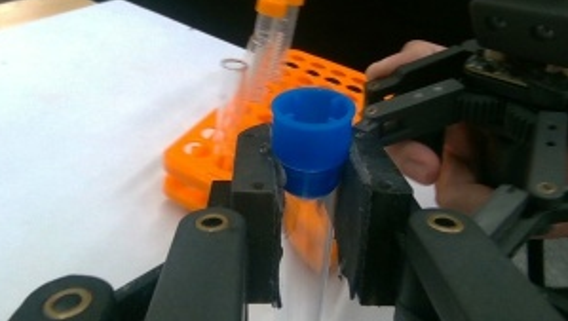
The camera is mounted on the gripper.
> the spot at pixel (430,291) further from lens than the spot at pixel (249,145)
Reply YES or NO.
NO
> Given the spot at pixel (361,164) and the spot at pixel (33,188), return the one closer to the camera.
The spot at pixel (361,164)
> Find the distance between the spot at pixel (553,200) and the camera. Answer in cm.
13.6 cm
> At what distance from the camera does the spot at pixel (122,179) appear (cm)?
29.8 cm
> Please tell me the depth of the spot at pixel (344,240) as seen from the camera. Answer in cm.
9.2 cm
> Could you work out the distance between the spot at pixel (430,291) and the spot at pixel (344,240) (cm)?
3.0 cm
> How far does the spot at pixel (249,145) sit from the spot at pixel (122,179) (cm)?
22.8 cm
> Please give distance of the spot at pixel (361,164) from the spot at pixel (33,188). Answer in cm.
26.1 cm
